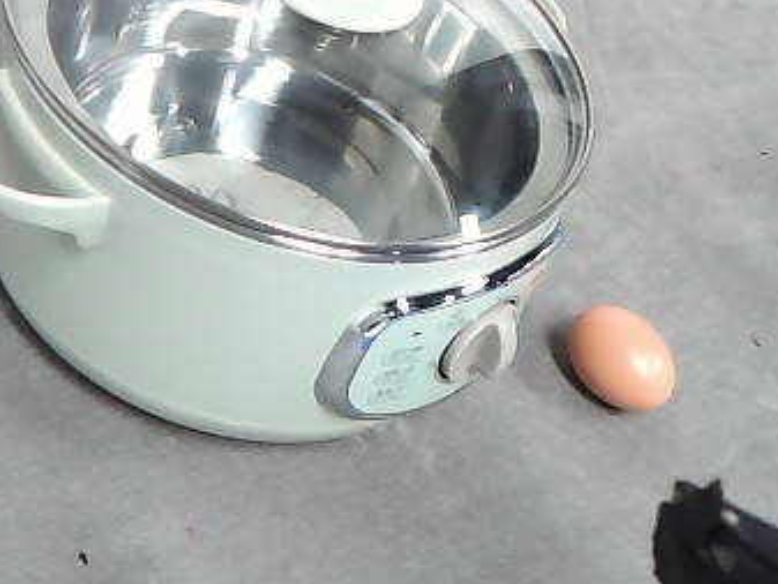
> If you edit the photo so the knob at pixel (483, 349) and the egg at pixel (622, 356) trade places, would the egg at pixel (622, 356) then be on the right or left of the knob?
left
> Which would hide a larger part of the camera image when carried close to the lens, the egg at pixel (622, 356) or the lid?
the lid
> Does nudging the knob toward the left edge of the picture mean closing in on the egg at pixel (622, 356) sideways?
no
> Would someone be mistaken to describe the egg at pixel (622, 356) as smaller than the lid?
no
> Suppose the lid and a cup placed at the exact middle of the image trade positions. Which way does the cup travel, right or left?
left
> Is the horizontal gap from the lid to the right edge bigger than half the image width?
yes
